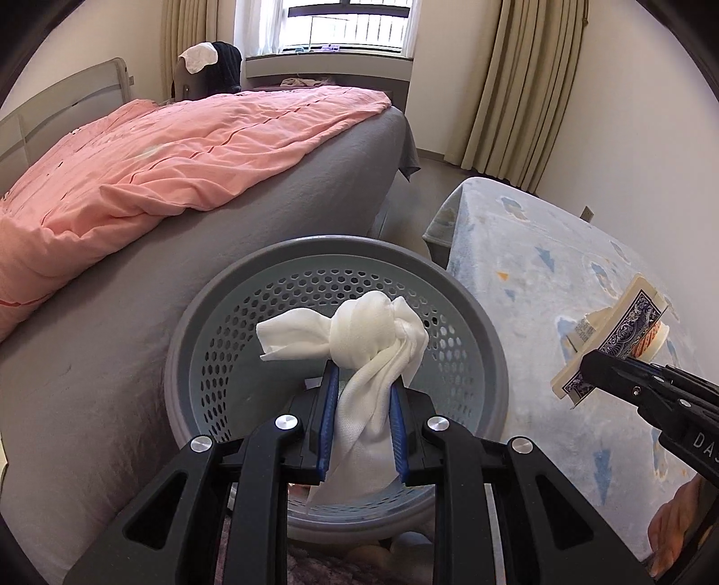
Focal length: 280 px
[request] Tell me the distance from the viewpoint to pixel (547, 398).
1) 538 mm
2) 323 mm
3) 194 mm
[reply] 3)
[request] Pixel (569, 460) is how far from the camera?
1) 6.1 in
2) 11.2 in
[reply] 1)
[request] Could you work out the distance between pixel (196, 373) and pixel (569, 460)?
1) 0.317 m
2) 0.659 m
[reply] 1)
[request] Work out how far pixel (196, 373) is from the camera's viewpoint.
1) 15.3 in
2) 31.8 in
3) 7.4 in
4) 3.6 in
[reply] 3)
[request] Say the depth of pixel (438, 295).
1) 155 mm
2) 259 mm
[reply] 2)
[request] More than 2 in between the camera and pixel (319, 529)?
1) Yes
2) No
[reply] 1)
